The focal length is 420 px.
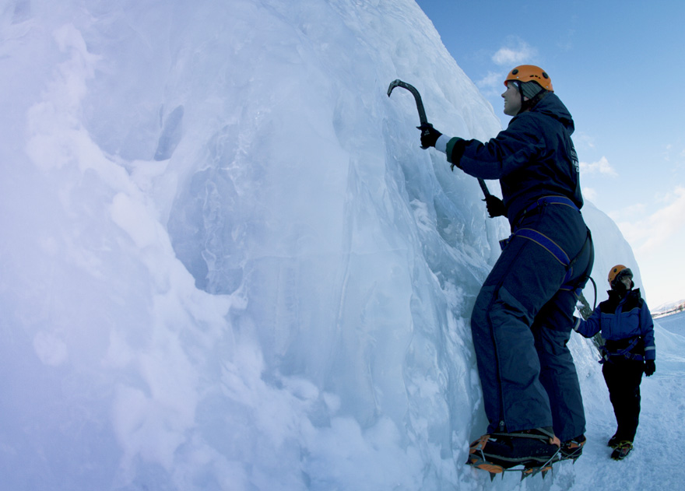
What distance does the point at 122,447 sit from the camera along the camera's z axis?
1177 mm

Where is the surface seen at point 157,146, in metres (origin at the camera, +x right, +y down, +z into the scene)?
(-0.67, -0.36, 1.53)

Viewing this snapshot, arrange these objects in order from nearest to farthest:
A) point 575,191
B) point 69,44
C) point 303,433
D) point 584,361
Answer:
point 303,433
point 69,44
point 575,191
point 584,361

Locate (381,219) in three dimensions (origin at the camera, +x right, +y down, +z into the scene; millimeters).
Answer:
(154, -101, 1651)

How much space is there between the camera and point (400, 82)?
91.9 inches

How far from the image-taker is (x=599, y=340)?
5312 mm

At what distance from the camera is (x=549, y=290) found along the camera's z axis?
5.84 feet

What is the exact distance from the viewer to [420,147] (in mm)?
2332

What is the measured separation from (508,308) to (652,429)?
2365 millimetres

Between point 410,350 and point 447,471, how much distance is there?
457 mm

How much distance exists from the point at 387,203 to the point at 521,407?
3.08ft

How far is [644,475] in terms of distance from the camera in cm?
235

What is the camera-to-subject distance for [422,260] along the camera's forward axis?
5.98ft

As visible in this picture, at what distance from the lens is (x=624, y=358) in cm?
294

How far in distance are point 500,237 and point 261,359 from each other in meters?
2.47

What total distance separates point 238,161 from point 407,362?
0.94 metres

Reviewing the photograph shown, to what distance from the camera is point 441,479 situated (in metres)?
1.50

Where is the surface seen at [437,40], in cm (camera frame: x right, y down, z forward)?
(102, -221, 452)

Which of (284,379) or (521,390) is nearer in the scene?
(284,379)

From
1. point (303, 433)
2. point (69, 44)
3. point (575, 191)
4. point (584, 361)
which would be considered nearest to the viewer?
point (303, 433)

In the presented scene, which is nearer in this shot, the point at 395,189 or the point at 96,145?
the point at 96,145

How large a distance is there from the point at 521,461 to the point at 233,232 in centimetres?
135

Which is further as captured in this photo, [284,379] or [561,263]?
[561,263]
